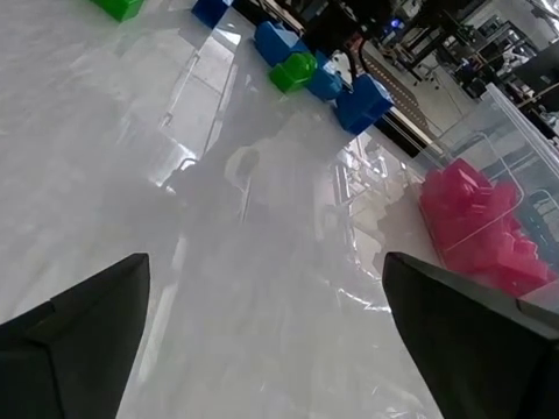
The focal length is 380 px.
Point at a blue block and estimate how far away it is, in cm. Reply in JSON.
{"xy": [365, 104], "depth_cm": 47.9}
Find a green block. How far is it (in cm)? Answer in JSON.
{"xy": [292, 73], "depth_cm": 44.8}
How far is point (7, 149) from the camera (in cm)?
19.1
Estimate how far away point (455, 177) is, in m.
0.488
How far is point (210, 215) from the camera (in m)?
0.257
